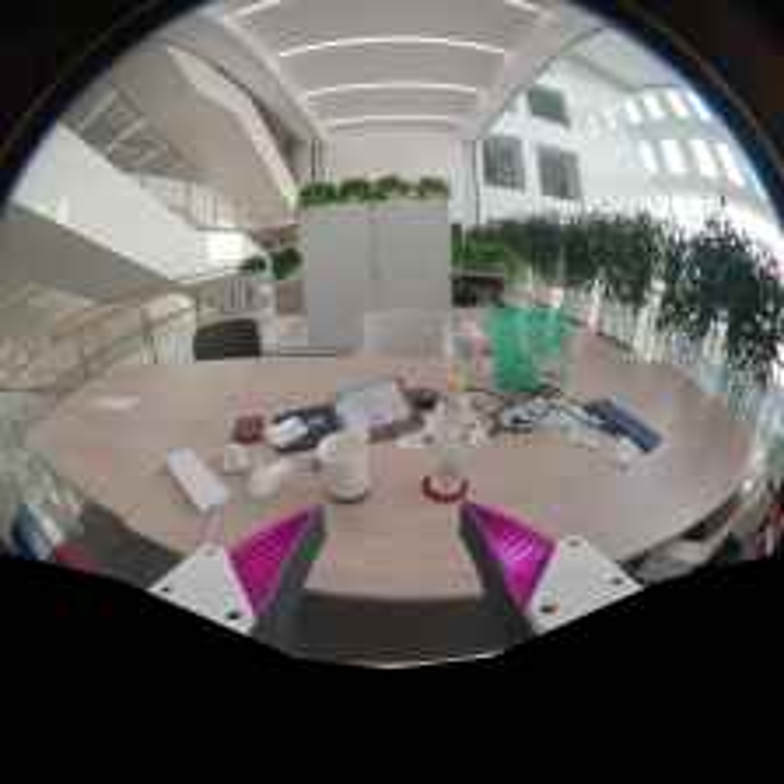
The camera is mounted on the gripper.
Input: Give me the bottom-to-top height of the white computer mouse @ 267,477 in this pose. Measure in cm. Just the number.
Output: 4.0
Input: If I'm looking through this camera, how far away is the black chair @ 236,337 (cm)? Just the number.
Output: 160.2
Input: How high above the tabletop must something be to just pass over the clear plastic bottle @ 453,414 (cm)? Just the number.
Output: 21.7
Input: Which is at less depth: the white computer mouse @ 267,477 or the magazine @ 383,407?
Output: white computer mouse
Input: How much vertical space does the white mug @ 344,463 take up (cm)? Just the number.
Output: 10.5
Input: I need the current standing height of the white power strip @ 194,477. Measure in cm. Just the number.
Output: 3.6
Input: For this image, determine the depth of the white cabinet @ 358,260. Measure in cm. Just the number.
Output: 295.7
